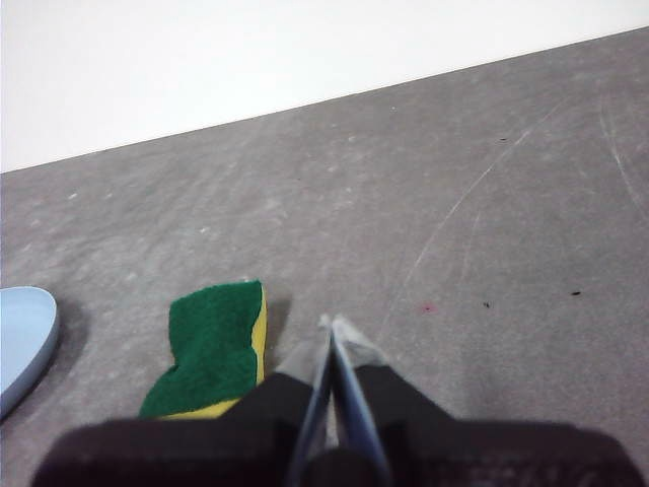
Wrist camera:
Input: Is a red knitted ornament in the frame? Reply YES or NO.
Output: NO
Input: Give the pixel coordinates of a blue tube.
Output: I can't see the blue tube here.
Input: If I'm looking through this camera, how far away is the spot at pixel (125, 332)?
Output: 37.1 cm
